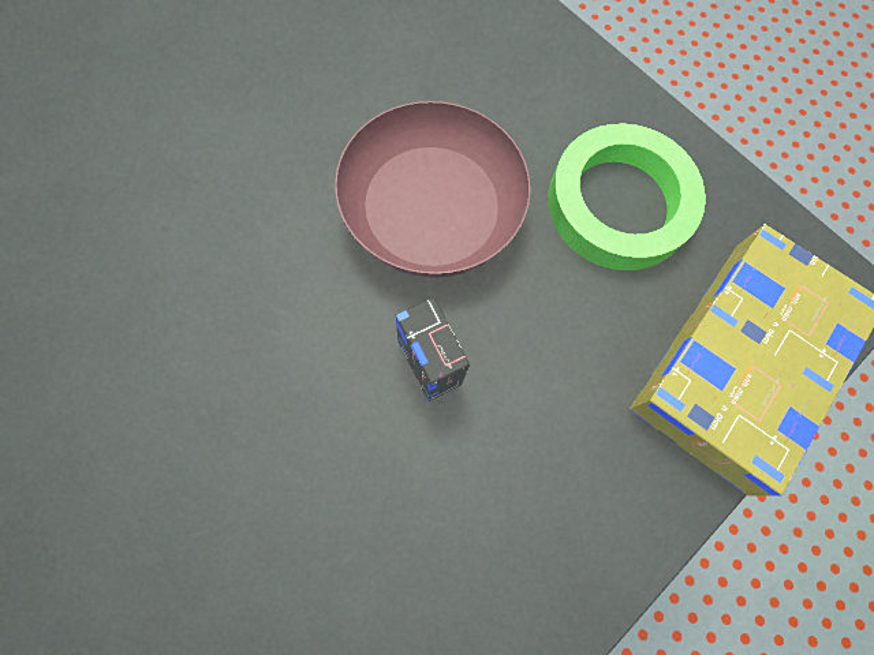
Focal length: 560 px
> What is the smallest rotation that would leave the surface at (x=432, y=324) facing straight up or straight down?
0°
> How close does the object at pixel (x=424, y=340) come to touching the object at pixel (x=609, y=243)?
12.3 cm
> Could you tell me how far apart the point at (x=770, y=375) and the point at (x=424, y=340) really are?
22.7 cm
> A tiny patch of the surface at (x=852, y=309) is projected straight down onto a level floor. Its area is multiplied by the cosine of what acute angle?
0°
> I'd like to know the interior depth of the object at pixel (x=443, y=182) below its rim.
3.0 cm
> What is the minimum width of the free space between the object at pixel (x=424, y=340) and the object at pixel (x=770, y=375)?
11.7 cm
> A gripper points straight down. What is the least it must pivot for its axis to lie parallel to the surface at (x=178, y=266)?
90°
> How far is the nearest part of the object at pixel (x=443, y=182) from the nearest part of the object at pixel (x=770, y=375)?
13.4 cm
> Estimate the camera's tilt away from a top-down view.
17°
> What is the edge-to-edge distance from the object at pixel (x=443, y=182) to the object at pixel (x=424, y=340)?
2.6 cm
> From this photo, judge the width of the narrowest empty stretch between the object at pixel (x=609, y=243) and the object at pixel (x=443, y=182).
2.4 cm
